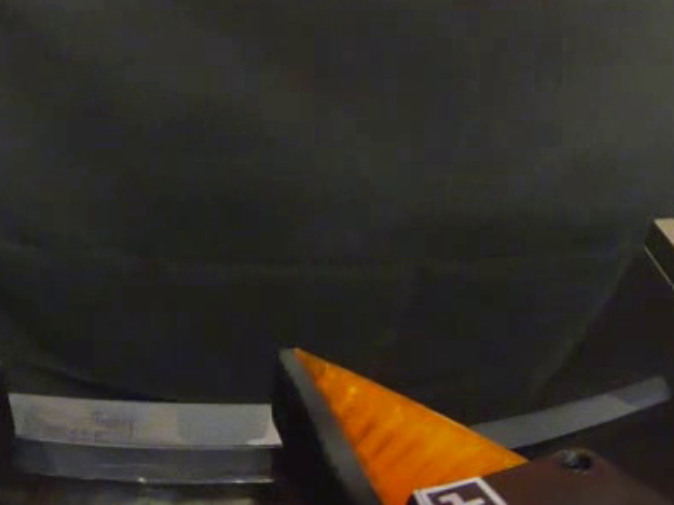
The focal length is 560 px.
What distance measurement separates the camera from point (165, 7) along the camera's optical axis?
45.7 centimetres

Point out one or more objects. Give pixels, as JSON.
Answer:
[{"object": "grey band", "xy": [140, 452]}]

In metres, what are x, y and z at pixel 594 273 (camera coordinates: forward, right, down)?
(0.816, 0.421, 0.062)

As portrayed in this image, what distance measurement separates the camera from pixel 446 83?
56.2cm

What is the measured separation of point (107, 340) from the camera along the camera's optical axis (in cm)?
79.5

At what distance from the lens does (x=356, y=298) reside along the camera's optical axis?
2.519 feet

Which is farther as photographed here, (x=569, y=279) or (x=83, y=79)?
(x=569, y=279)

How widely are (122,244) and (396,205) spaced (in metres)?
0.342

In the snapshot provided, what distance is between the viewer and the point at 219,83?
52.4 centimetres

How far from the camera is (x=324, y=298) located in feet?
2.499

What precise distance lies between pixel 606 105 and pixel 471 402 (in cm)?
65.9

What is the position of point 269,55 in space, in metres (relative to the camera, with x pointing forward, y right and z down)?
(0.511, -0.060, -0.220)

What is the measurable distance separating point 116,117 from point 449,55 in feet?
1.200

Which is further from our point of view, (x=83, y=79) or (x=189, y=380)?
(x=189, y=380)

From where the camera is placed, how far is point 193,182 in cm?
60.6

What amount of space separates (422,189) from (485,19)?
234mm

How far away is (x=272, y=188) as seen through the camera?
2.046 feet
